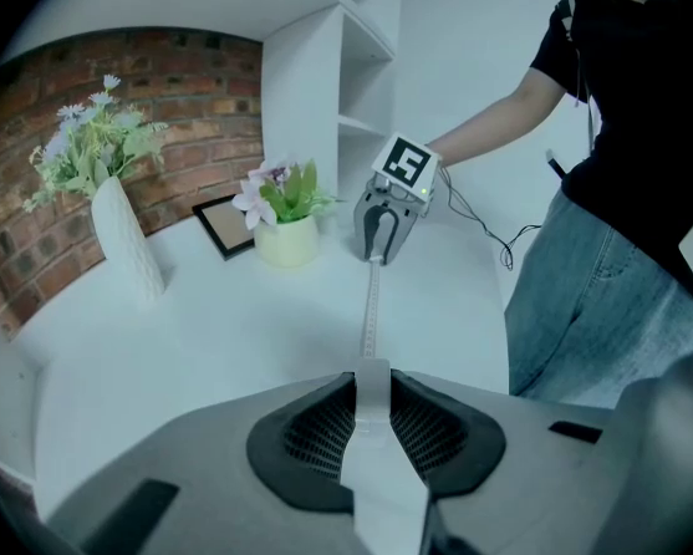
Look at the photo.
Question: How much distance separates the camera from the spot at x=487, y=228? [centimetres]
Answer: 51.9 centimetres

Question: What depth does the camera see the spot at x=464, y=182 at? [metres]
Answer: 0.492 metres

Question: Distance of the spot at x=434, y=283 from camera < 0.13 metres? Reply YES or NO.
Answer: NO

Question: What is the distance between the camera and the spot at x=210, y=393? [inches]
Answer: 5.8 inches

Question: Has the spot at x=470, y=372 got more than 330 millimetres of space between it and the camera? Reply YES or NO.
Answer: NO

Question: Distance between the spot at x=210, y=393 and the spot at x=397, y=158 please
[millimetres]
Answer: 344 millimetres

